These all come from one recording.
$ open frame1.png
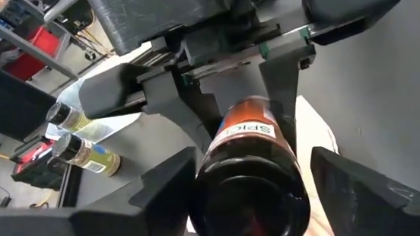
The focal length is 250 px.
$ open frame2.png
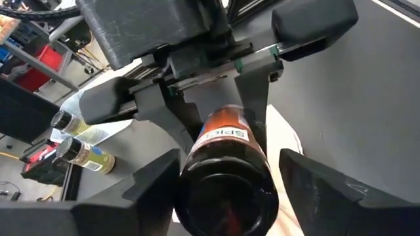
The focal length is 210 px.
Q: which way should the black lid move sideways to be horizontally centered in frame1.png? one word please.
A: right
